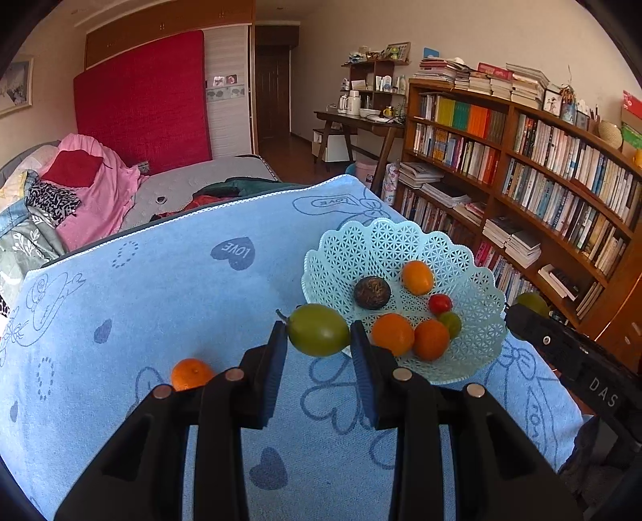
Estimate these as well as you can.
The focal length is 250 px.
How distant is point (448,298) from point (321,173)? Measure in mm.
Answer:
2698 mm
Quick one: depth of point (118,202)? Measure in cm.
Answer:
I'd estimate 116.8 cm.
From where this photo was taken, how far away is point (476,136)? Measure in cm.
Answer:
That's 103.0 cm.
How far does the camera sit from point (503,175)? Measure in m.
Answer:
Its depth is about 0.954 m.
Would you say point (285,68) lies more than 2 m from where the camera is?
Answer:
Yes.
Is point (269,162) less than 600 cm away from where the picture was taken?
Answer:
Yes.
